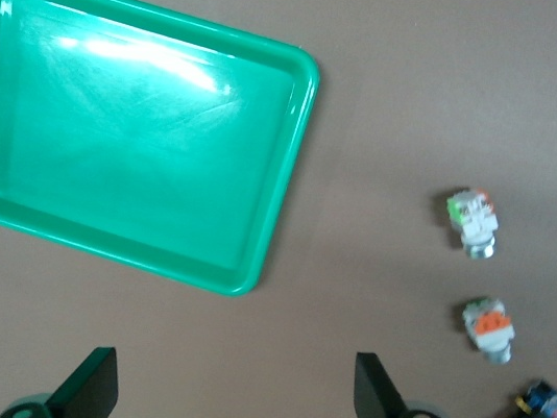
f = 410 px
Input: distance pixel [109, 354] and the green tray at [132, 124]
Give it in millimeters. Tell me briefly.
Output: Pixel [109, 354] and the green tray at [132, 124] are 314 mm apart.
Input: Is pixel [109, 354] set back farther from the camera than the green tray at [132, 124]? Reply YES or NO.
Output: NO
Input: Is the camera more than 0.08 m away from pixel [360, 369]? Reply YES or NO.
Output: YES
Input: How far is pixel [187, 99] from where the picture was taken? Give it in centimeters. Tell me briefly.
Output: In this image, the depth of pixel [187, 99] is roughly 39.9 cm.
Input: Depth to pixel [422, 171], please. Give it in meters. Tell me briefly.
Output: The z-distance from the camera to pixel [422, 171] is 0.407 m.
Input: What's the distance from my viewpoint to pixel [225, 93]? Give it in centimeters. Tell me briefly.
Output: From the viewpoint of this photo, pixel [225, 93] is 39.6 cm away.
